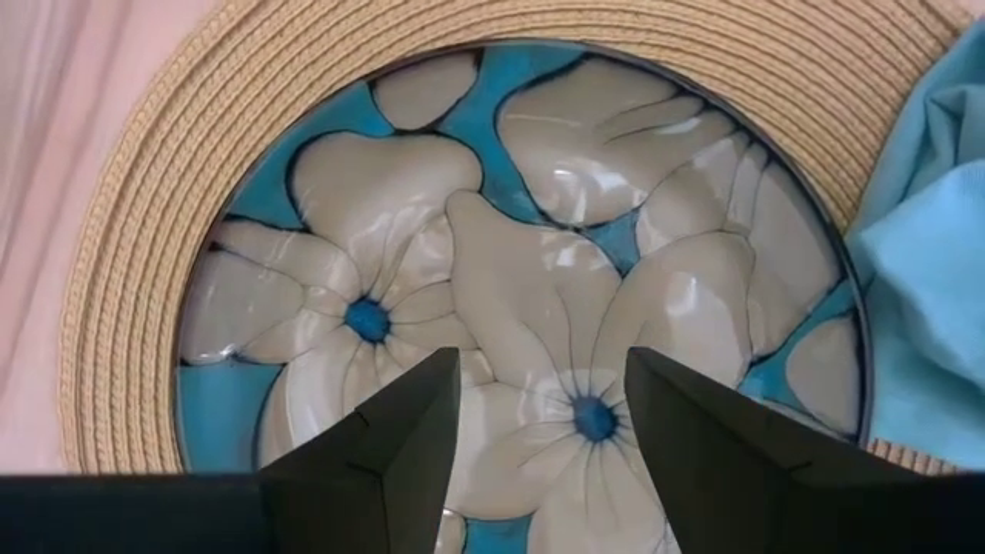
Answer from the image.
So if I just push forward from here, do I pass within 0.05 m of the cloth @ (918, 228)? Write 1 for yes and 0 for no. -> 0
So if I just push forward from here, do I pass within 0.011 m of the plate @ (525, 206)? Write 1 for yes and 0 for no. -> 0
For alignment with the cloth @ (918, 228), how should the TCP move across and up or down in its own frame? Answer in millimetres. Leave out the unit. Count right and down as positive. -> (105, -22)
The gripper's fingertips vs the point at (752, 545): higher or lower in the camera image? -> higher
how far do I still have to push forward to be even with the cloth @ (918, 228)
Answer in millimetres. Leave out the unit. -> 35
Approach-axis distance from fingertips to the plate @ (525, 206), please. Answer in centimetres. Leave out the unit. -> 6.4
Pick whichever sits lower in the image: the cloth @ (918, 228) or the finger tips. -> the finger tips
